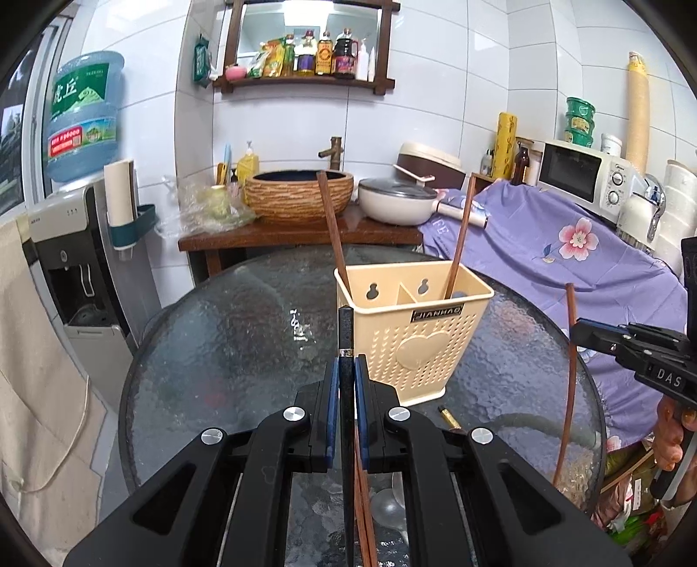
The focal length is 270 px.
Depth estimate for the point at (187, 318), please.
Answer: About 41 centimeters.
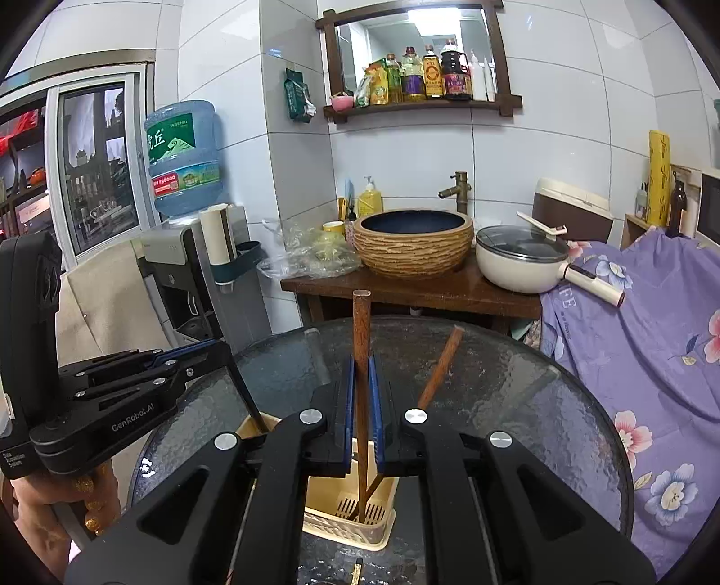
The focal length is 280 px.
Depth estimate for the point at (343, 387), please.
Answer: About 10 centimeters.
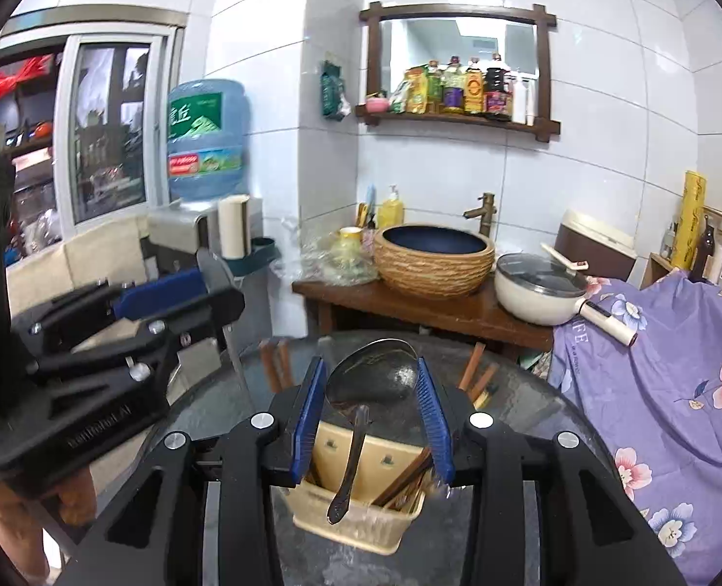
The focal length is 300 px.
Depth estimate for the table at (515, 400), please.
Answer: About 49 centimeters.
